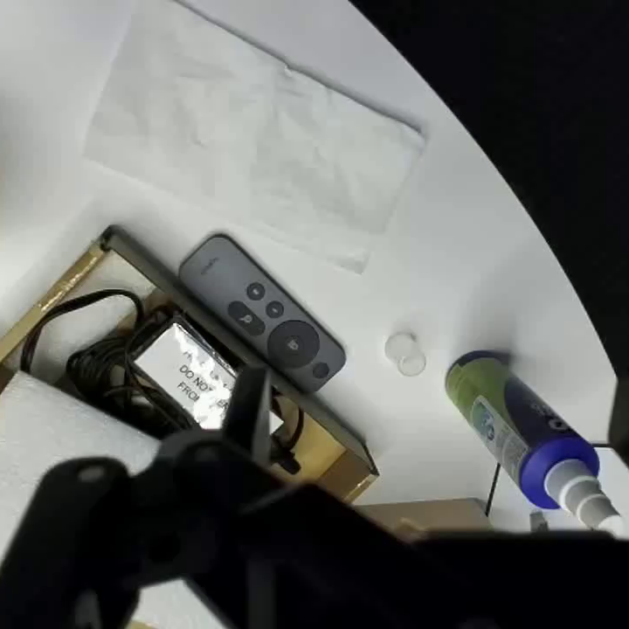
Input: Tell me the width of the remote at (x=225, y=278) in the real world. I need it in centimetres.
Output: Around 4.4 centimetres, I'd say.
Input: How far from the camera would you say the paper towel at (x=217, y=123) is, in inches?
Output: 16.4 inches, roughly.
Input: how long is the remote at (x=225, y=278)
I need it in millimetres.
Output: 138 millimetres.
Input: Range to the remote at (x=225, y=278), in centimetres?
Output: 44.9 centimetres, roughly.
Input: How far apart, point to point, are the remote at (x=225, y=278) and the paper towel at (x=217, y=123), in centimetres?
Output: Somewhere around 10.4 centimetres.
